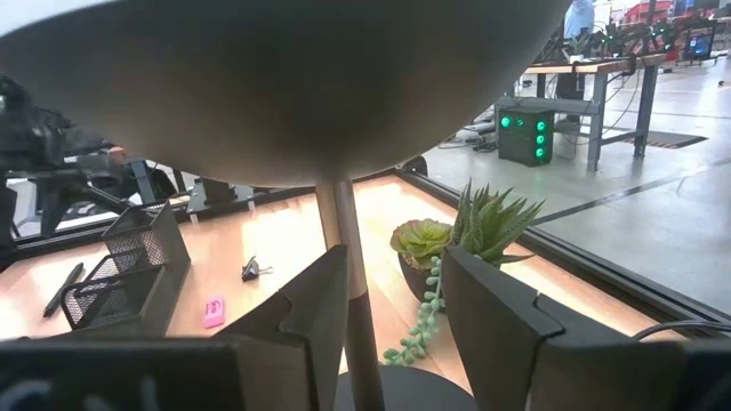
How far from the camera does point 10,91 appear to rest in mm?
425

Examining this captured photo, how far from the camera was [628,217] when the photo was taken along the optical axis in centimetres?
208.1

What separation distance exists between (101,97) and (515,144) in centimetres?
346.5

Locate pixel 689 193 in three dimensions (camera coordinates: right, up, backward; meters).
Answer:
(1.971, 0.079, -2.253)

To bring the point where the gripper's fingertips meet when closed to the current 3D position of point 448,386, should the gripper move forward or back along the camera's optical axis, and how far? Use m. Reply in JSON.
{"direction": "forward", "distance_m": 0.153}

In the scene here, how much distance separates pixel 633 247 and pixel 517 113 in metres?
1.651

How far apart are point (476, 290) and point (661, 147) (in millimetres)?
3895

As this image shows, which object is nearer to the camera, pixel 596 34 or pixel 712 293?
pixel 712 293

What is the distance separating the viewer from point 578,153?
3236 mm

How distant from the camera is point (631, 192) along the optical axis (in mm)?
2375

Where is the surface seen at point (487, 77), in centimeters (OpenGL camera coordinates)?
(2.8, 3.1, -8.8)

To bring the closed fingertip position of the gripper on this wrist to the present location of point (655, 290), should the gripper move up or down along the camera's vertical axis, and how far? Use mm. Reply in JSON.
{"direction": "down", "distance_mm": 64}

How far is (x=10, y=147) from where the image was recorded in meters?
0.418

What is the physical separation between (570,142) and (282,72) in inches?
158.80

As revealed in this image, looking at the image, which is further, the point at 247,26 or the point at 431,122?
the point at 431,122

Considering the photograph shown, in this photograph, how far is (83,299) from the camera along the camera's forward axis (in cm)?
40.4

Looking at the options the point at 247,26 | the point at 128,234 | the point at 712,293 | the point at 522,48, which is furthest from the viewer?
the point at 712,293

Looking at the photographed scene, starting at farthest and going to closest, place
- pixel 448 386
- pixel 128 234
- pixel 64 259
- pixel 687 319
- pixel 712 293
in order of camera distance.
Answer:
pixel 712 293 > pixel 64 259 > pixel 128 234 > pixel 687 319 > pixel 448 386

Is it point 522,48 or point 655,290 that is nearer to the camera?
point 522,48

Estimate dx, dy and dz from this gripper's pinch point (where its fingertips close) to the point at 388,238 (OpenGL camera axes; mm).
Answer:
(21, -28, -444)

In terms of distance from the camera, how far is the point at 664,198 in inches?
88.45

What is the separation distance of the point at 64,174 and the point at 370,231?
1.328 feet

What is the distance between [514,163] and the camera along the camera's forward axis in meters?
3.214

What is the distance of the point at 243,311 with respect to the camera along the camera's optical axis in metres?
0.423

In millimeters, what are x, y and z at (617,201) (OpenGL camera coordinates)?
(1544, 30, -2279)

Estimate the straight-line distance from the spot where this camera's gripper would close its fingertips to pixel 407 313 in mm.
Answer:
292
